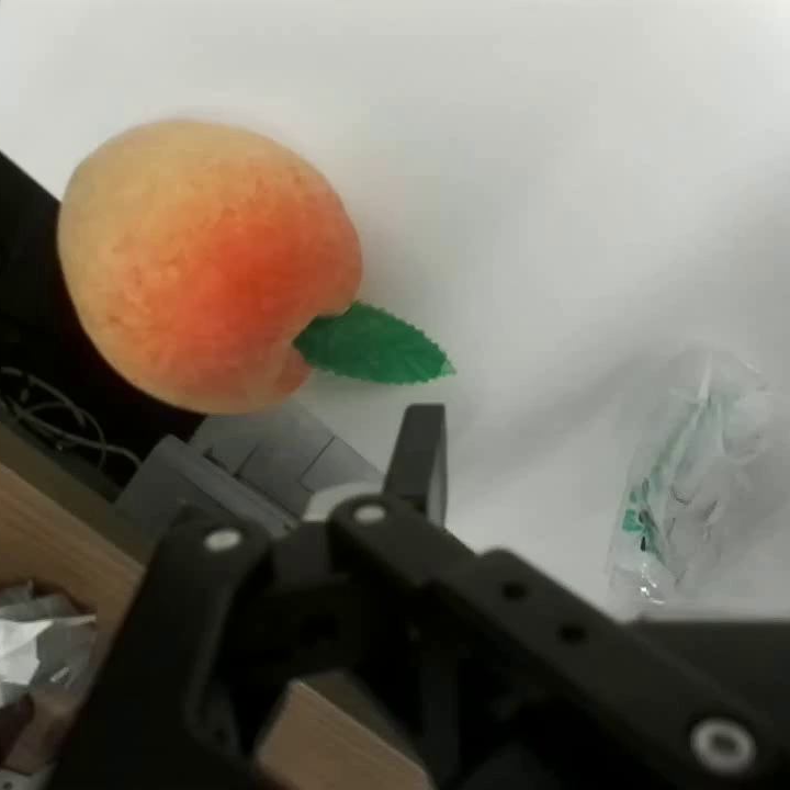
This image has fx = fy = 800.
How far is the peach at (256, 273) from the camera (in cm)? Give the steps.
Real span ≈ 8.3 cm
Edge pixels: (115, 370), (347, 212)
Apparent span = √((347 - 115)² + (370 - 212)²) = 281 px
Depth = focal length × real span / apparent span = 800 × 8.3 / 281 = 23.6 cm
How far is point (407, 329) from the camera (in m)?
0.266
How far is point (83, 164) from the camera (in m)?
0.228
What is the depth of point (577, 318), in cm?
26.2
